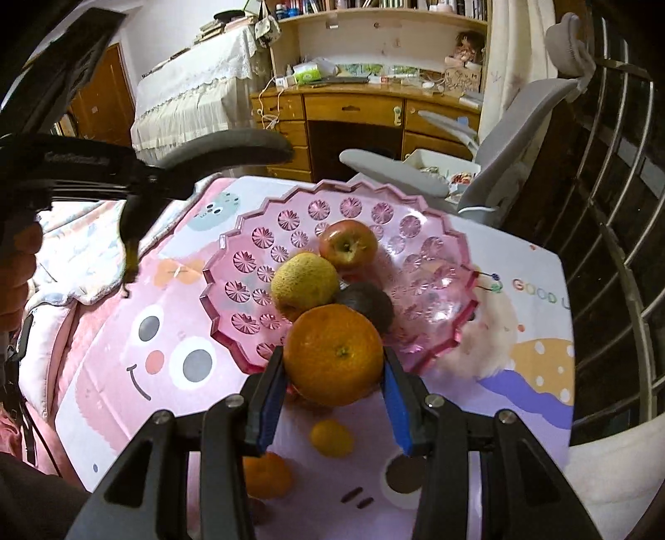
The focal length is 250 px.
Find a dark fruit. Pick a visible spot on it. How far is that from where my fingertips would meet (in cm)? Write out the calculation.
Where the fingertips would meet: at (335, 356), depth ≈ 12.9 cm
Dark fruit: at (368, 305), depth ≈ 20.5 cm
Forward = object depth - fingertip depth = 20.5 - 12.9 = 7.6 cm
Right of the fingertips ≈ 2.7 cm
Down from the fingertips ≈ -2.1 cm
Distance = √(forward² + right² + down²) = √(7.6² + 2.7² + (-2.1)²) = 8.3 cm
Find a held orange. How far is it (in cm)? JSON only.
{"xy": [333, 353], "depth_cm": 10.0}
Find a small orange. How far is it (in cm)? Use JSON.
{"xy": [266, 473], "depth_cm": 15.3}
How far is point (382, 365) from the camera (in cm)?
10.6
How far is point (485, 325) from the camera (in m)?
0.254
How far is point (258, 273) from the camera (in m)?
0.285
